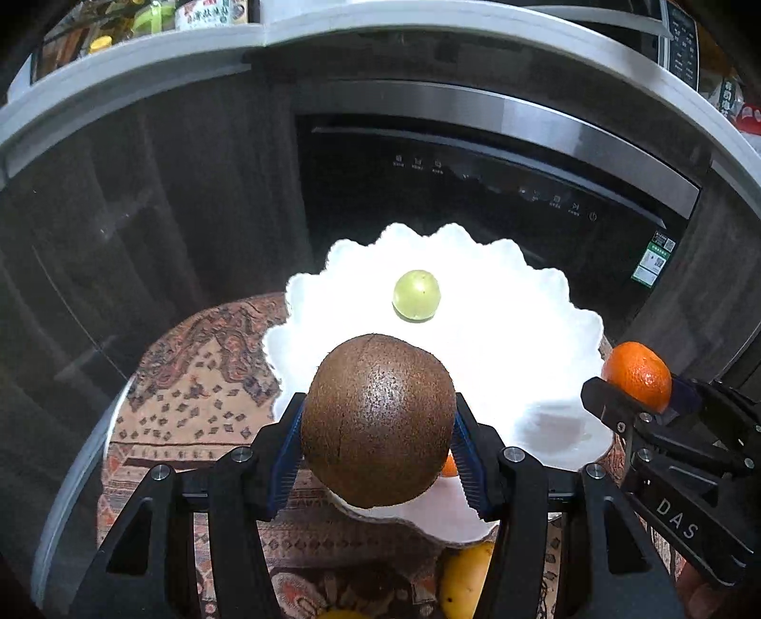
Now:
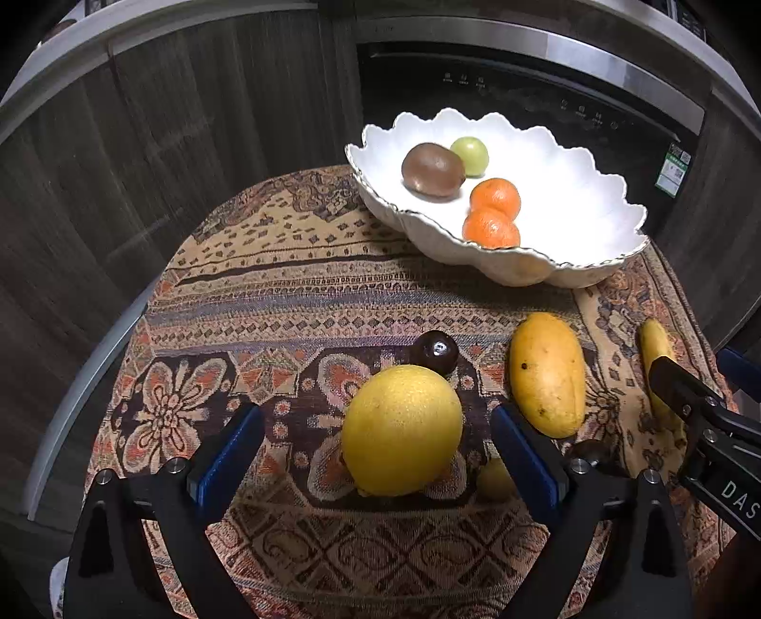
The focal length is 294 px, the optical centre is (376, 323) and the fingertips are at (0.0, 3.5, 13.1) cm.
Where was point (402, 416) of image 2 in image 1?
out of view
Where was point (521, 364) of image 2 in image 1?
[448, 598]
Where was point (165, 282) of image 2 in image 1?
[112, 458]
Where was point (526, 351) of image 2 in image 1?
[453, 587]
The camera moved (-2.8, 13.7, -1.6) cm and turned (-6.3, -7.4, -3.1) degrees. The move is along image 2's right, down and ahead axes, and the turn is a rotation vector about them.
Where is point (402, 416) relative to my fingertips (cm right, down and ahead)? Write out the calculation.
Match in image 1: out of view, so can't triangulate
Depth ≈ 11.1 cm
Right of the camera = (x − centre x) × depth / focal length = (402 − 376) × 11.1 / 294 = 1.0 cm
Down from the camera = (y − centre y) × depth / focal length = (416 − 323) × 11.1 / 294 = 3.5 cm
Offset = (right, down, depth) − fingertips = (1.0, 3.5, 11.1) − (0.0, 3.5, 13.1) = (1.0, 0.0, -2.0) cm
Between the fingers? yes
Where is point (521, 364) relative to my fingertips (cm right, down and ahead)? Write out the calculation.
Match in image 1: (448, 598)
Lens distortion: too large to triangulate
Depth ≈ 14.6 cm
Right of the camera ≈ 8.0 cm
Down from the camera ≈ 2.2 cm
Offset = (right, down, depth) − fingertips = (8.0, 2.2, 14.6) − (0.0, 3.5, 13.1) = (8.0, -1.3, 1.5) cm
Between the fingers? no
